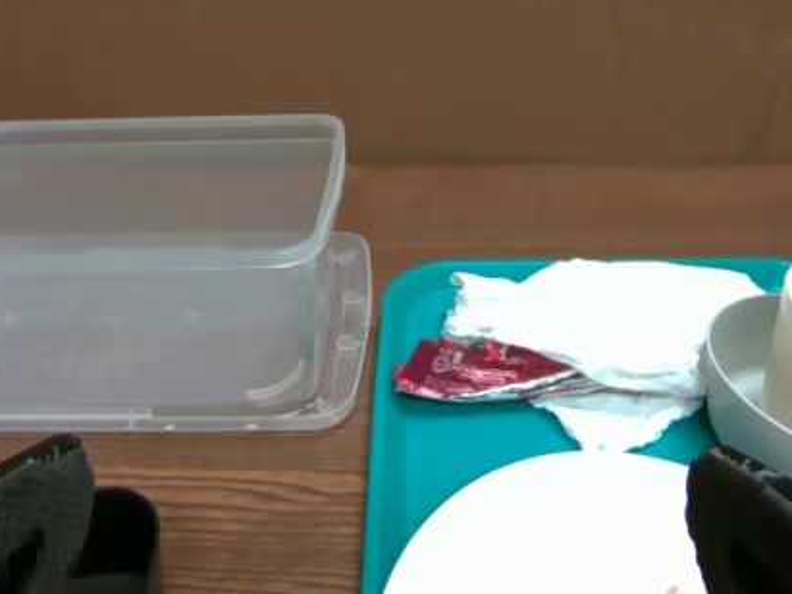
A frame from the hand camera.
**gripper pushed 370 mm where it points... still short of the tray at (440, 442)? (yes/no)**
No.

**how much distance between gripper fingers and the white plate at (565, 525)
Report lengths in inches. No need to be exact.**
My estimate: 8 in.

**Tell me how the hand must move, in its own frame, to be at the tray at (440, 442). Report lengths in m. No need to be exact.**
The gripper should go 0.02 m to the right, 0.15 m down and 0.16 m forward.

